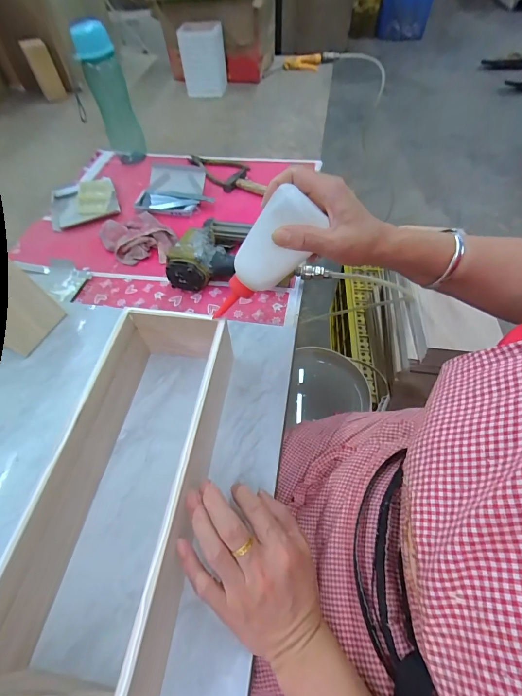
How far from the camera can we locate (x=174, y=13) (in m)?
0.938

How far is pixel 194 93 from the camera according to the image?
1004mm

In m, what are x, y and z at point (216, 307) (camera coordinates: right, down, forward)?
(-0.072, -0.064, 0.515)

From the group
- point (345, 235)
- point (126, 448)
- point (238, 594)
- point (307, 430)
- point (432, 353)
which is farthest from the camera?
point (432, 353)

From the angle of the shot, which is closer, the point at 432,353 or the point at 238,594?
the point at 238,594

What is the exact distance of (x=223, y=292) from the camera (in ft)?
1.736

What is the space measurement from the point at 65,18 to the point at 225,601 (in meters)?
1.521

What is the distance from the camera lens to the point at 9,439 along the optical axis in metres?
0.392

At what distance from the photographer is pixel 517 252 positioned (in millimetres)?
322

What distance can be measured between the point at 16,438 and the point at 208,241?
0.381 m

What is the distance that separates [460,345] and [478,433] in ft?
1.362

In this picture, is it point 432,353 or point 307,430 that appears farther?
point 432,353

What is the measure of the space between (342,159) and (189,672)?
6.436ft

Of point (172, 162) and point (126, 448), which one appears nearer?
point (126, 448)

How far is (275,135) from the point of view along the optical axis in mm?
841

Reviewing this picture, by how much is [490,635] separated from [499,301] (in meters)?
0.296

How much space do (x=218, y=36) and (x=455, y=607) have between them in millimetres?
1299

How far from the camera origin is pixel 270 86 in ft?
3.499

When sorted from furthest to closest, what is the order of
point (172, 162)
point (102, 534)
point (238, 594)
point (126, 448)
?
point (172, 162) → point (126, 448) → point (102, 534) → point (238, 594)

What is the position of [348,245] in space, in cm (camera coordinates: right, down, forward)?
(8.3, -9.6, 30.3)

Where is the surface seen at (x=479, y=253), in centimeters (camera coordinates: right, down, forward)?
(22.4, -9.7, 33.1)

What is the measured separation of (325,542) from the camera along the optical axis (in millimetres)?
346

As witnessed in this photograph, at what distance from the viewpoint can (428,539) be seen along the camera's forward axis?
0.592ft
